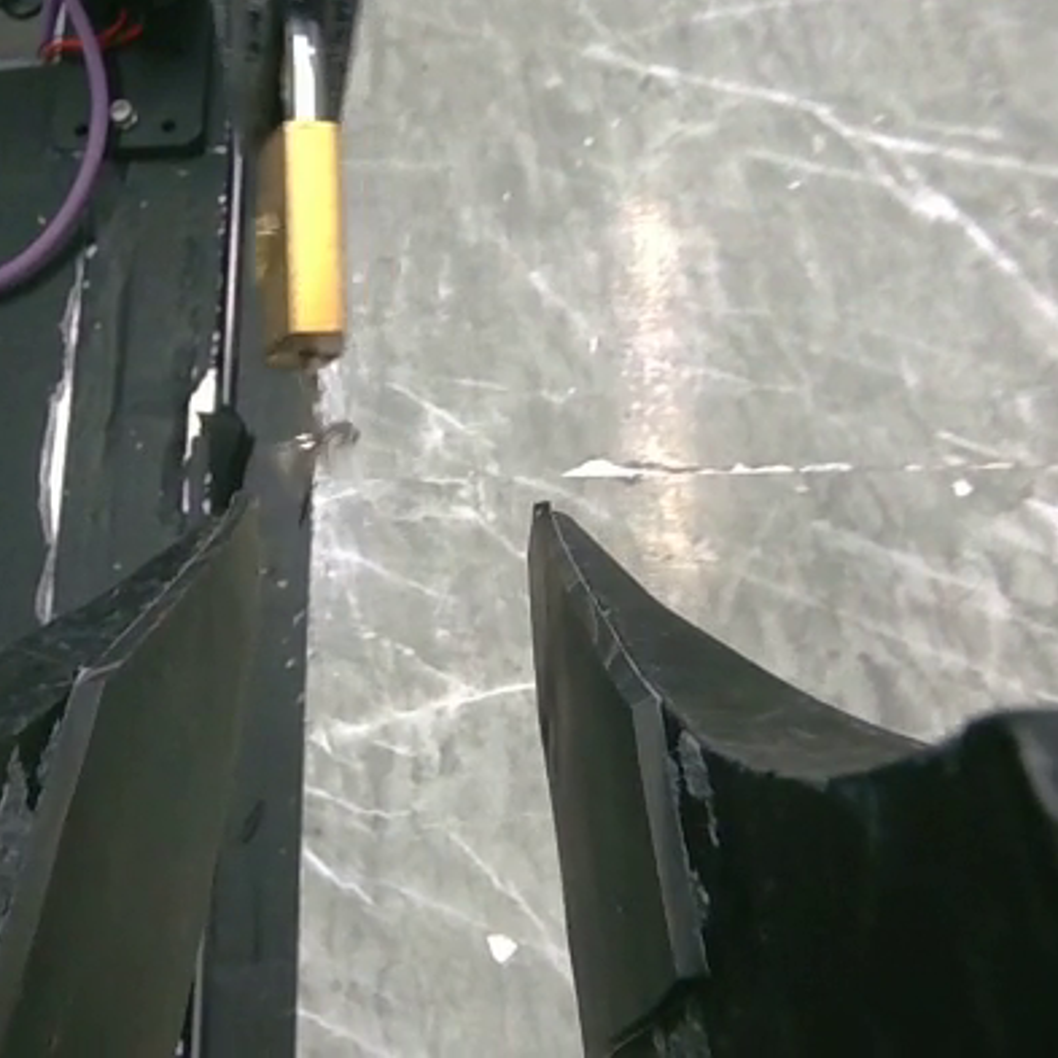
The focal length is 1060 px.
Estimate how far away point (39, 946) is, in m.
0.069
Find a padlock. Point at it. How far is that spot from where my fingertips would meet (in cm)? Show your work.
Where the fingertips would meet: at (388, 537), depth ≈ 14.9 cm
Padlock: at (302, 265), depth ≈ 14.8 cm
Ahead = object depth - fingertip depth = 14.8 - 14.9 = -0.1 cm
Right of the fingertips ≈ -1.2 cm
Down from the fingertips ≈ -3.8 cm
Distance = √(ahead² + right² + down²) = √((-0.1)² + (-1.2)² + (-3.8)²) = 4.0 cm
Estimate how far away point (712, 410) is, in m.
0.426
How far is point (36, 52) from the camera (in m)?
0.493
